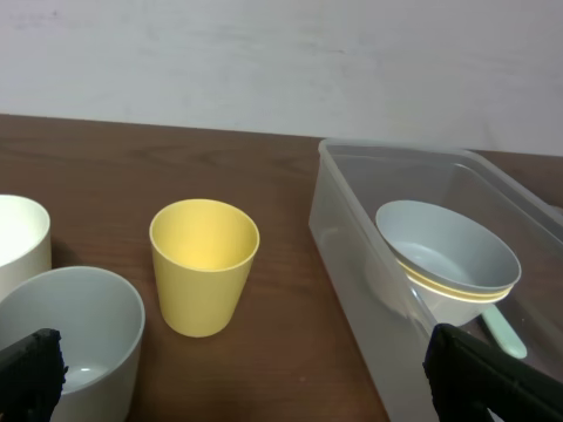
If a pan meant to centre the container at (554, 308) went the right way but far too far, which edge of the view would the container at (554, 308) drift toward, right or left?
left
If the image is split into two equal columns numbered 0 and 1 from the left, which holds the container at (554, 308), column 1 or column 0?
column 1
